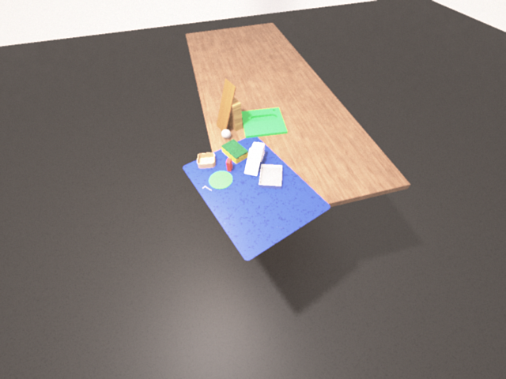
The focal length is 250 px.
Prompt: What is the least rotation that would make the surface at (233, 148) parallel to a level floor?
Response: 0 deg

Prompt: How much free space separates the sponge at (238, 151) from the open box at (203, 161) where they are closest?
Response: 45 millimetres

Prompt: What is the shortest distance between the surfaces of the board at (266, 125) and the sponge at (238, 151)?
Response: 67 millimetres

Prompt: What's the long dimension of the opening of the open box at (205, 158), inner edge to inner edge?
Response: 67 millimetres

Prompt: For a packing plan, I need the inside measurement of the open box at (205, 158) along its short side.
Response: 60 millimetres

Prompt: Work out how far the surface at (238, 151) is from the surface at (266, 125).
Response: 237 millimetres

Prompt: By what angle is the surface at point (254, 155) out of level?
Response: 36 deg

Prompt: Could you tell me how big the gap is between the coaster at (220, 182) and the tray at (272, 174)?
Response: 108 millimetres

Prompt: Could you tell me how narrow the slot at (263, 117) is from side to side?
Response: 47 millimetres

